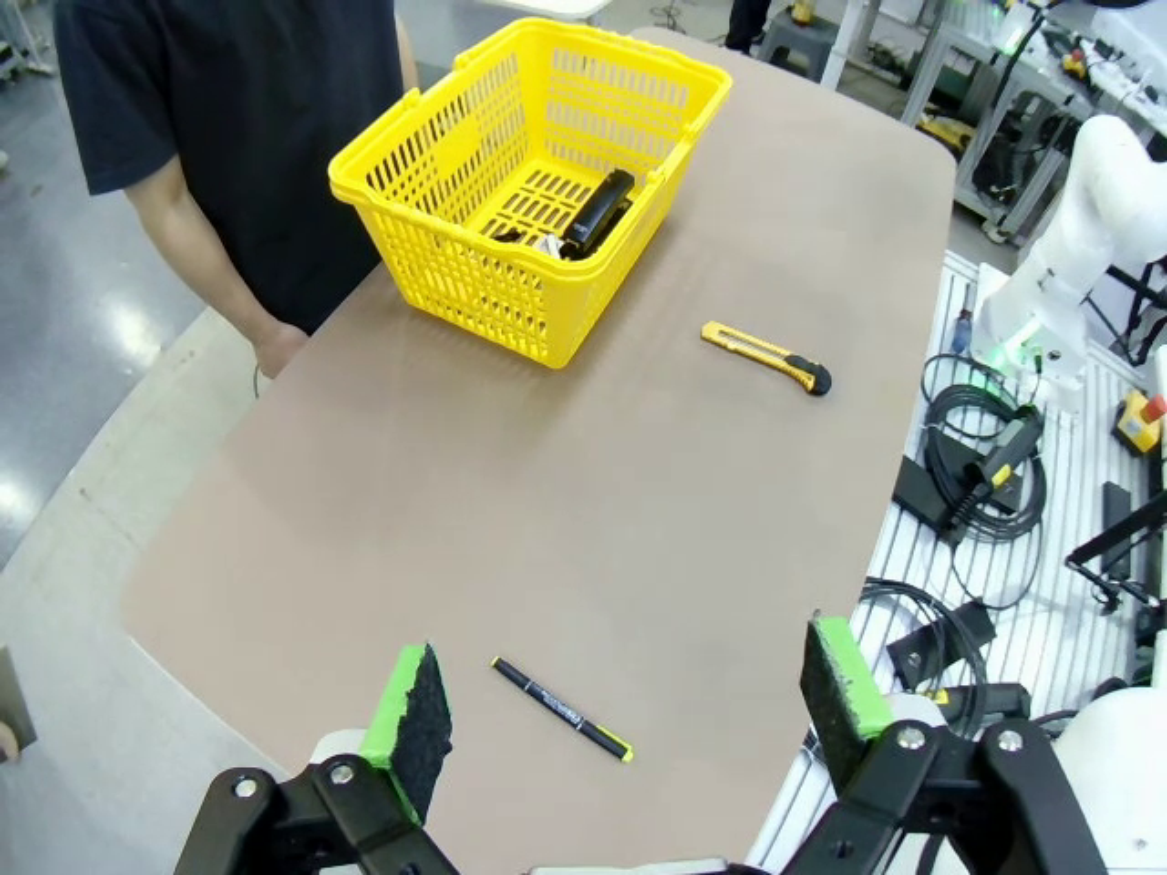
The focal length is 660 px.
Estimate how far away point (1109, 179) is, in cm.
55.5
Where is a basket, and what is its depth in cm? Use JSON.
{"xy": [520, 179], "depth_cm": 75.8}
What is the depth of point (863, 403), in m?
0.65
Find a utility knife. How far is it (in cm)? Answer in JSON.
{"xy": [766, 358], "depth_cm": 65.6}
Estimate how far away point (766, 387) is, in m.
0.65
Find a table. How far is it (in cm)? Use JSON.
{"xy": [549, 494], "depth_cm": 58.1}
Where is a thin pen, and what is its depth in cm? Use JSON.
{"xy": [560, 708], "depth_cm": 48.8}
